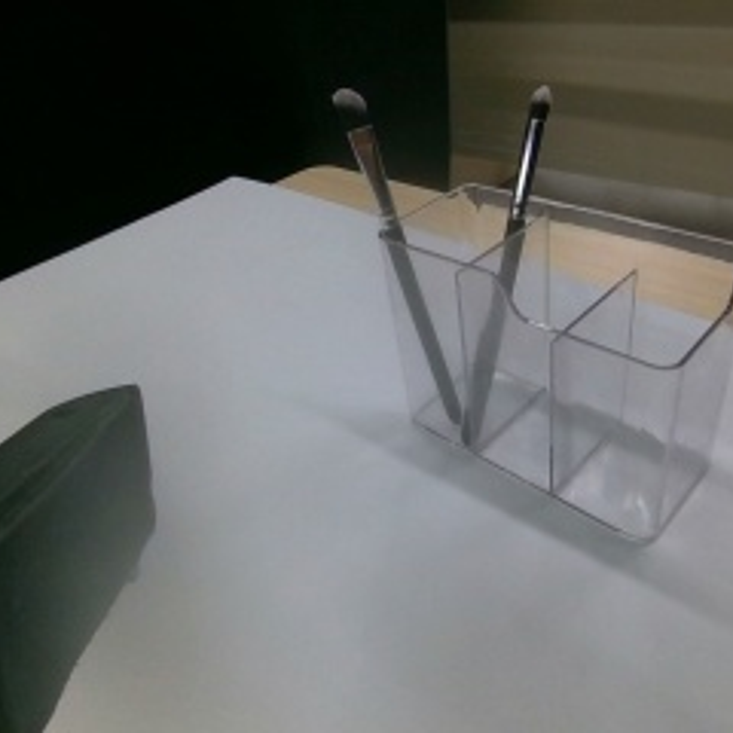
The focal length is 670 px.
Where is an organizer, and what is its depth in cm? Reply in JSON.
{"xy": [566, 355], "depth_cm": 22.6}
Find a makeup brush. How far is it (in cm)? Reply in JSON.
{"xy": [361, 129], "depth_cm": 24.6}
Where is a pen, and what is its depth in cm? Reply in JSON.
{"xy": [477, 419], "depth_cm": 28.2}
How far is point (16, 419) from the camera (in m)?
0.367
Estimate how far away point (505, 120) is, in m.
1.598
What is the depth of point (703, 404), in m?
0.234
